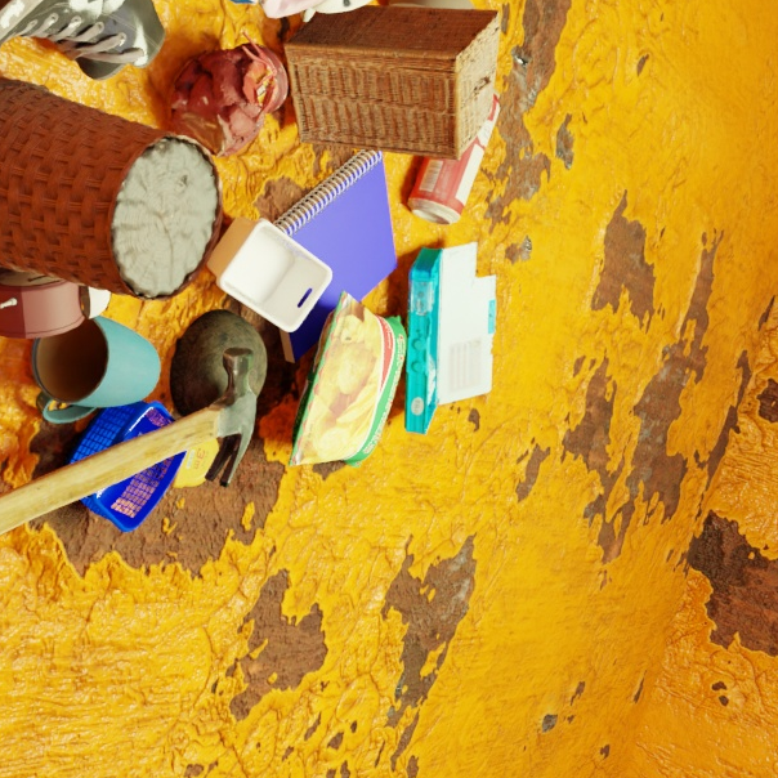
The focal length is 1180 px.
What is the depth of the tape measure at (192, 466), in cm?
123.0
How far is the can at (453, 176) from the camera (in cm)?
143.9
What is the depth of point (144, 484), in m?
1.100
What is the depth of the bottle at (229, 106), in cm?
108.9
